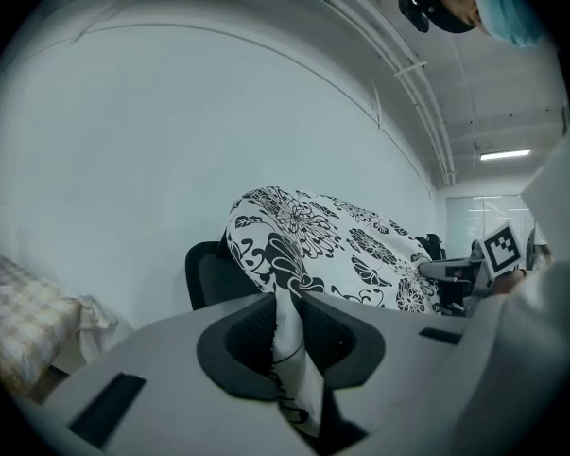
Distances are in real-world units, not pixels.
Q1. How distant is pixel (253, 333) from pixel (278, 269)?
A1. 4.8 centimetres.

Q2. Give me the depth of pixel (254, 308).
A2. 7.6 centimetres.

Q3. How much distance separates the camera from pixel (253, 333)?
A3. 7.1 centimetres.

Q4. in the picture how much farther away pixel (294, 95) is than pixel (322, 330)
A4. 22.2 centimetres.

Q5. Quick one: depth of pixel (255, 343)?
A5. 7.2 centimetres.

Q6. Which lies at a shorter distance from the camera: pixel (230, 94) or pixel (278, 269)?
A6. Pixel (278, 269).

